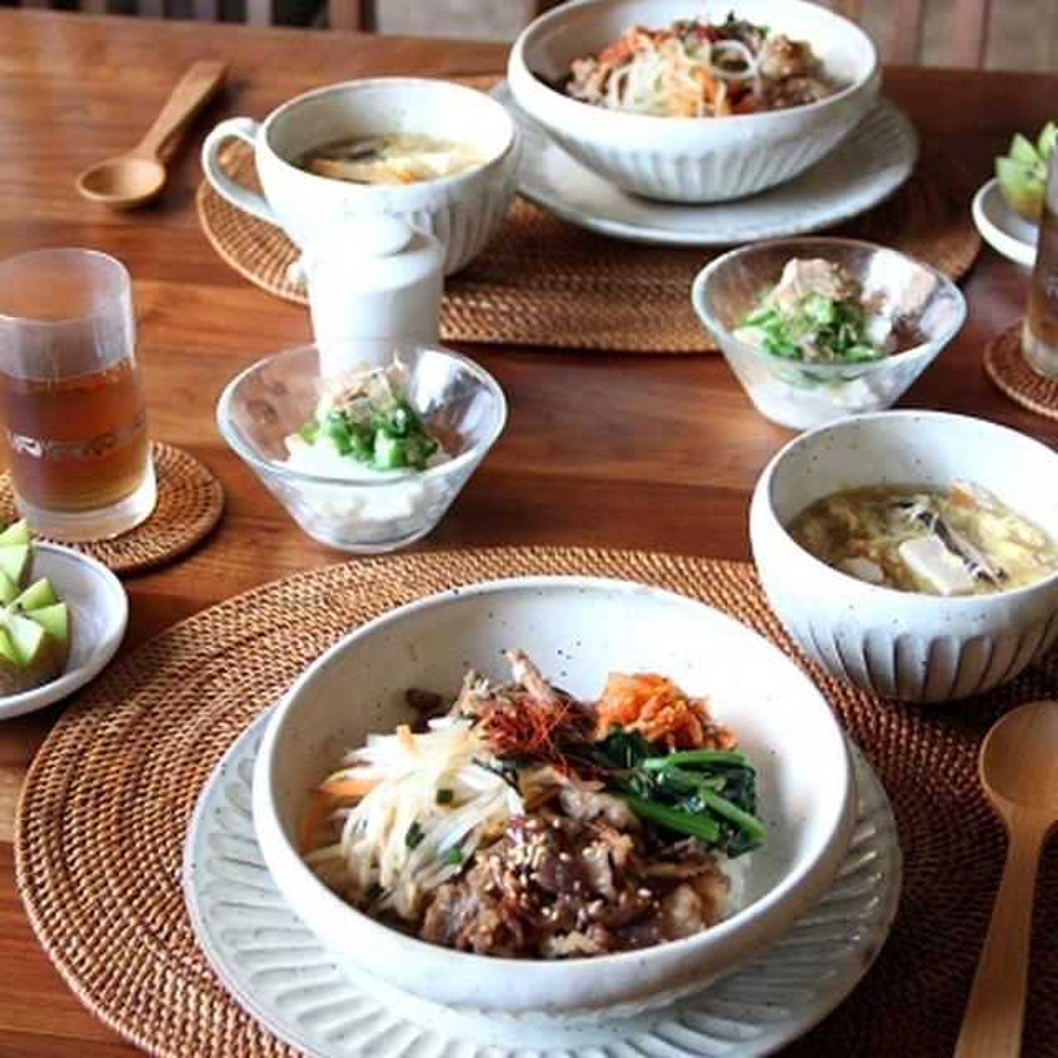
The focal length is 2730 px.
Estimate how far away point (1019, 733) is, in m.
1.016
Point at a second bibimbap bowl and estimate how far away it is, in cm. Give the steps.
Position in the image: (551, 795)
Edge pixels: (253, 800), (853, 791)
Size in the image = sqrt((853 - 253)^2 + (800 - 791)^2) = 600 px
Actual size: about 20.6 cm
Distance from the camera = focal length * actual size / size in the image = 2730 * 20.6 / 600 = 93.7 cm
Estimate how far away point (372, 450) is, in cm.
110.6
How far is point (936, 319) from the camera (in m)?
1.202
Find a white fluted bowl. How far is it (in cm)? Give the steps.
Position in the image: (581, 667)
Edge pixels: (258, 766), (853, 781)
Size in the image = sqrt((853 - 258)^2 + (781 - 766)^2) = 595 px
Actual size: about 20.9 cm
Distance from the camera = focal length * actual size / size in the image = 2730 * 20.9 / 595 = 95.9 cm
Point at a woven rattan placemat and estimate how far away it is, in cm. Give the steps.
Position in the image: (592, 266)
Edge pixels: (242, 273), (976, 247)
Size in the image = sqrt((976 - 242)^2 + (273 - 247)^2) = 734 px
Actual size: about 34.7 cm
Distance from the camera = focal length * actual size / size in the image = 2730 * 34.7 / 734 = 129.1 cm
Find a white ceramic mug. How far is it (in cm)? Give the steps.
Position in the image: (371, 118)
Edge pixels: (202, 157), (516, 164)
Size in the image = sqrt((516 - 202)^2 + (164 - 157)^2) = 314 px
Actual size: about 14.7 cm
Distance from the camera = focal length * actual size / size in the image = 2730 * 14.7 / 314 = 127.8 cm
